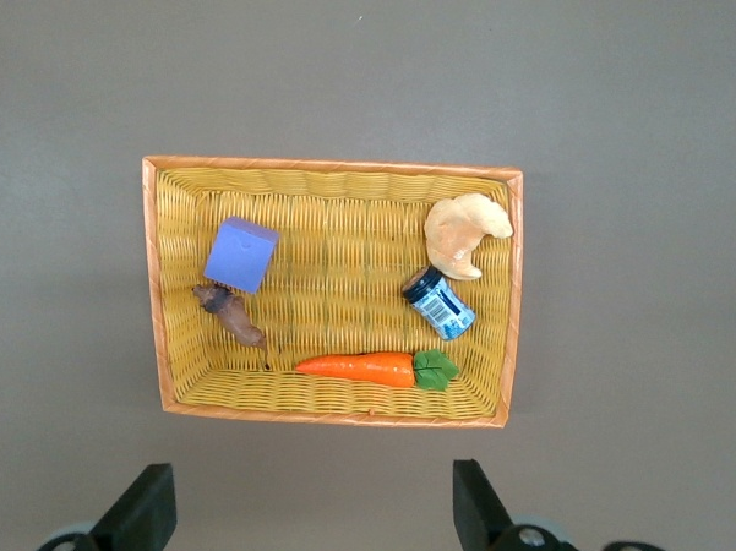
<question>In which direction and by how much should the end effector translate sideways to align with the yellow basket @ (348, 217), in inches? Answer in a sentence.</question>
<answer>Lining my fingers up with the yellow basket @ (348, 217) takes a sideways move of 0.6 in to the right.</answer>
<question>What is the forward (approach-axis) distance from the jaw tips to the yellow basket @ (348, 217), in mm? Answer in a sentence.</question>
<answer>Counting only the direction the gripper points, the yellow basket @ (348, 217) is ahead of the jaw tips by 399 mm.</answer>
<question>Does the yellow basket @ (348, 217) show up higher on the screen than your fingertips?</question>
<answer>Yes.</answer>
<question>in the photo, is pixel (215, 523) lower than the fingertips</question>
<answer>Yes.</answer>
